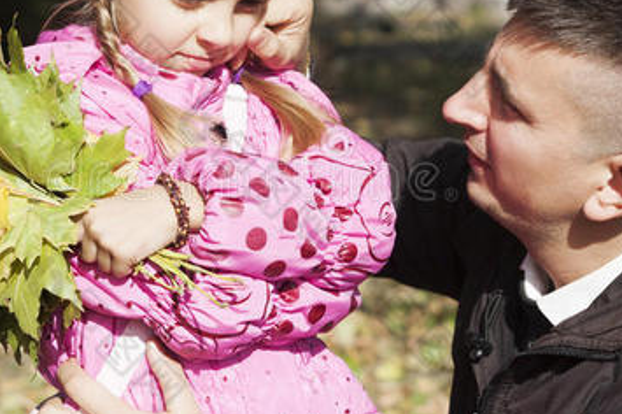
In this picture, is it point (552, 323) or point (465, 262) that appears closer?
point (552, 323)

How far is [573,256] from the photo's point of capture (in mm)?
2488

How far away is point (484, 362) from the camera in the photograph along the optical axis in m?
2.50

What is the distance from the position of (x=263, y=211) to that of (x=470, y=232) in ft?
3.09

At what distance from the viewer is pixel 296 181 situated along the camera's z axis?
221 cm

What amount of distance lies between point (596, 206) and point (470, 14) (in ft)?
68.0

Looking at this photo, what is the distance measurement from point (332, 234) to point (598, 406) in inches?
23.0

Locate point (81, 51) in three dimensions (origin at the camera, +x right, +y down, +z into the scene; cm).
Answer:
(-45, -31, 228)

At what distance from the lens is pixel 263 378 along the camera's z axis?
2312 millimetres

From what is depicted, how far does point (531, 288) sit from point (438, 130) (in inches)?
348

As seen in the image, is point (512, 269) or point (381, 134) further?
point (381, 134)

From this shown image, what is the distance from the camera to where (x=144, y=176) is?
2209 millimetres

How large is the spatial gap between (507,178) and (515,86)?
0.63 ft

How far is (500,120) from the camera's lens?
243 cm

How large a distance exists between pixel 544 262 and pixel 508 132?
0.31 meters

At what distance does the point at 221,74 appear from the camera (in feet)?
7.97

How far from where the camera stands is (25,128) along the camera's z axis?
205 cm

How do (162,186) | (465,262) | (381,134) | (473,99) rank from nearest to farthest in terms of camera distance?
(162,186) → (473,99) → (465,262) → (381,134)

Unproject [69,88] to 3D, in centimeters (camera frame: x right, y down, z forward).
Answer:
(-44, -22, 213)

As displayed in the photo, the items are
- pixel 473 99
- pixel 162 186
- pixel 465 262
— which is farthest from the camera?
pixel 465 262

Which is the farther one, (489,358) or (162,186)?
(489,358)

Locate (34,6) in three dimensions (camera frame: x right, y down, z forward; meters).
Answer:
(-2.86, -2.07, 11.93)

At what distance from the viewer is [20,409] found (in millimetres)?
5782
